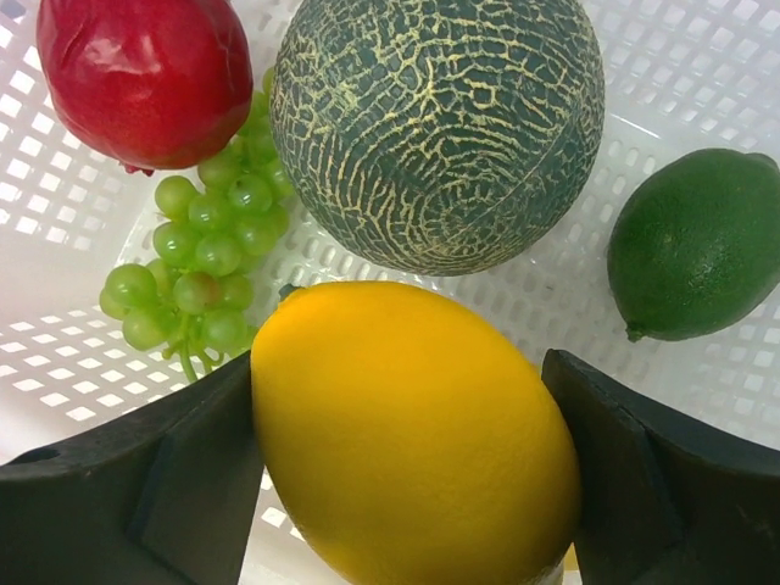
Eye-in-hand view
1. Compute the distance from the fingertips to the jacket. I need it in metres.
Not in the image
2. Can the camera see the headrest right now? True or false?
False
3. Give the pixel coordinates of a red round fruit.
145,73
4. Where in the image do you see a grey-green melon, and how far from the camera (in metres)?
438,128, 0.145 meters
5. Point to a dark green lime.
702,241
